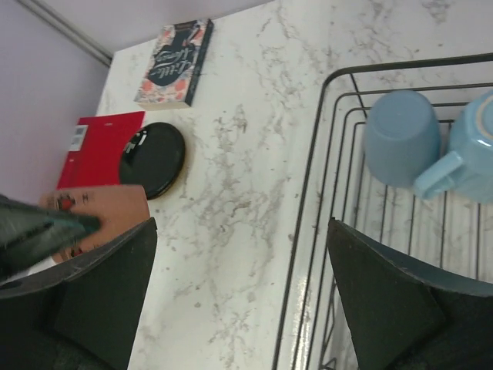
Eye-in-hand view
gripper to the cup at pixel (401, 131): go left or go right?
right

Is 17 in more than the distance from the fingertips to the blue mug at pixel (464, 169)? Reply YES or NO.
YES

